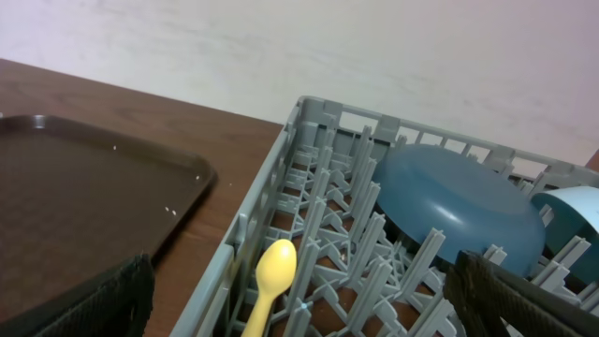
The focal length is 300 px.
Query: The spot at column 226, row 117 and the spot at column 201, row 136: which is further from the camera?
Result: spot at column 226, row 117
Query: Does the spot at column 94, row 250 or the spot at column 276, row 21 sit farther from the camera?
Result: spot at column 276, row 21
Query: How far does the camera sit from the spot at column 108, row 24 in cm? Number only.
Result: 55.5
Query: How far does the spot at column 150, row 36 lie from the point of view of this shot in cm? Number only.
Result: 55.8
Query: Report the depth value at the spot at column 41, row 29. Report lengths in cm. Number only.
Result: 57.2
